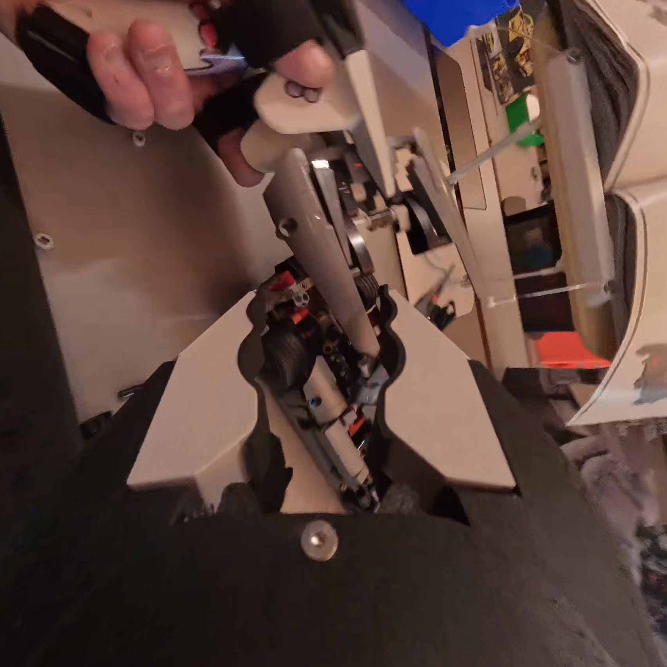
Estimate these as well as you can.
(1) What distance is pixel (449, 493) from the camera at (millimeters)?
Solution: 64 mm.
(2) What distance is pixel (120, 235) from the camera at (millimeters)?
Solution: 187 mm.
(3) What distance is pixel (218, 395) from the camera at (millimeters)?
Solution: 79 mm.
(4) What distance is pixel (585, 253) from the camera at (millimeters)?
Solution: 277 mm.
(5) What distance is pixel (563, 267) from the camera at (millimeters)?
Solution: 313 mm.
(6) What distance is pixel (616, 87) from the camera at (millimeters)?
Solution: 236 mm.
